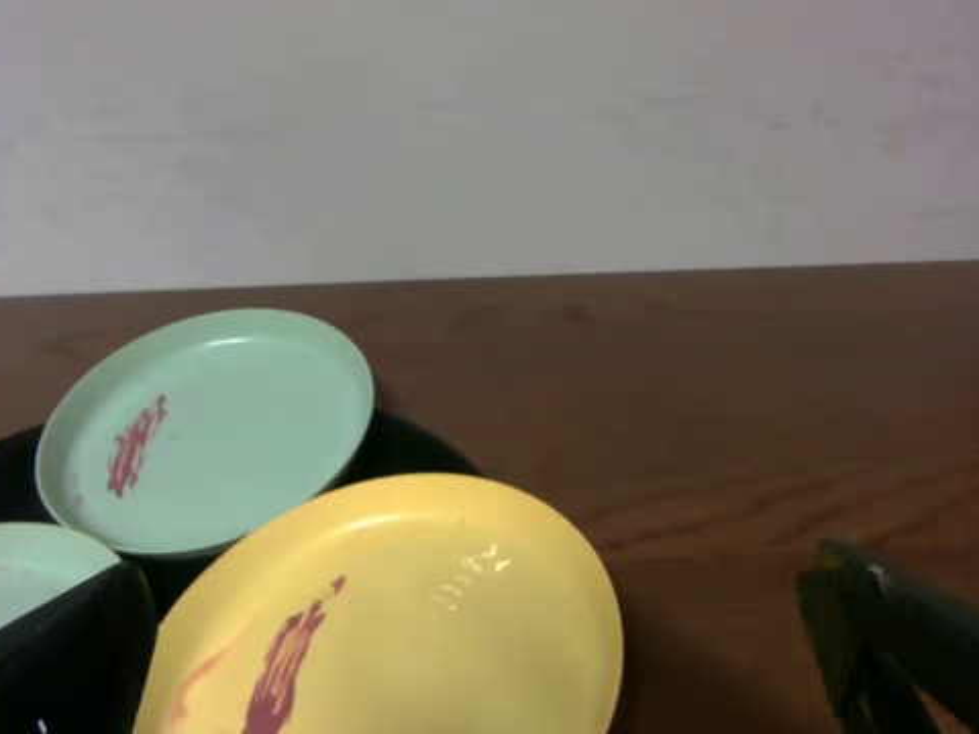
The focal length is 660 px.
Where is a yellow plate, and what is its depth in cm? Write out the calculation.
Location: (408, 612)
Edge pixels: (176, 604), (616, 604)
Size in the image = 616 − 176 = 440 px
True size ≈ 17.6 cm
Depth = focal length × true size ÷ size in the image = 660 × 17.6 ÷ 440 = 26.4 cm
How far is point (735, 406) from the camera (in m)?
0.417
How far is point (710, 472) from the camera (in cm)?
36.4
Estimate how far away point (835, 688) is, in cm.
8.8
